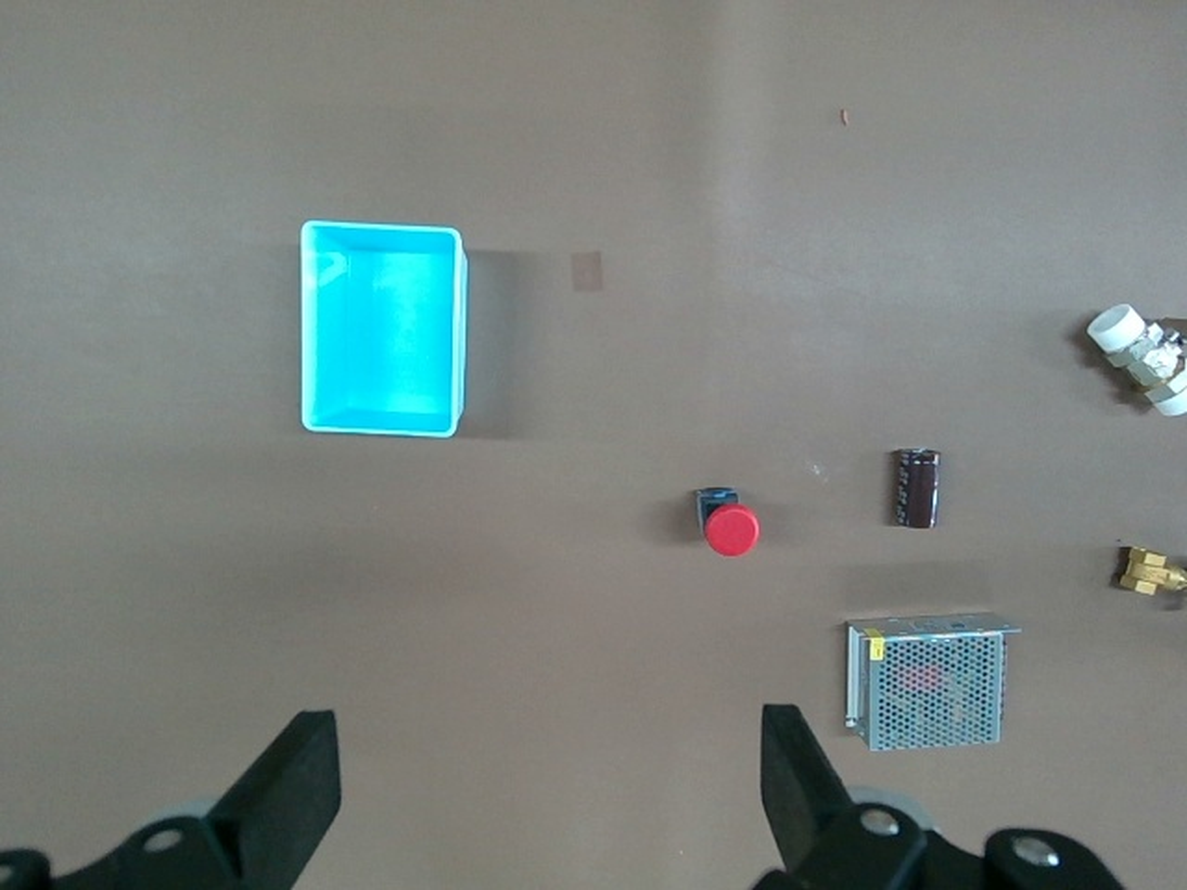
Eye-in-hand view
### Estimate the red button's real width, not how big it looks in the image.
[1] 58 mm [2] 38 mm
2

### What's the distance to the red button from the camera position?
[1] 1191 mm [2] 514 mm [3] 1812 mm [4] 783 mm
2

